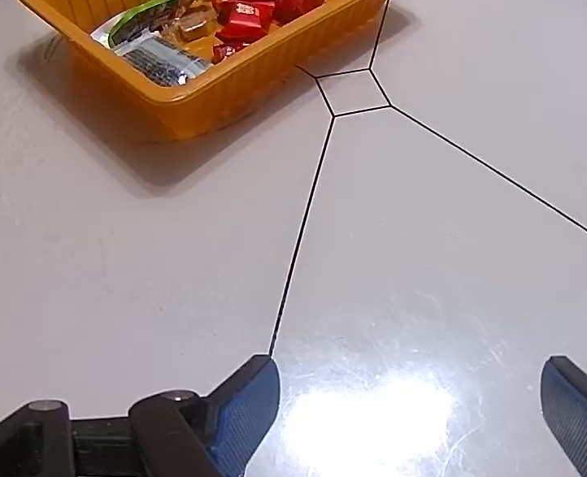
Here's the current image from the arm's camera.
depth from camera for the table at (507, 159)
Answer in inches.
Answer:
roughly 16.3 inches
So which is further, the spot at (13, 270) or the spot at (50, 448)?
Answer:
the spot at (13, 270)
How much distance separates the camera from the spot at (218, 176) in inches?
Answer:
roughly 15.8 inches
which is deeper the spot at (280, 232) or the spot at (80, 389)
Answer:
the spot at (280, 232)
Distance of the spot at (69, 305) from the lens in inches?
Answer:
roughly 13.6 inches
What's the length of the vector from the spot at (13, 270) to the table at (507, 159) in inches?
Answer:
roughly 13.6 inches
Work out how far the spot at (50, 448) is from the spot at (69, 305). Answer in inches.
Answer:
roughly 11.0 inches
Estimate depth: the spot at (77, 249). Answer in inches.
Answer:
roughly 14.4 inches
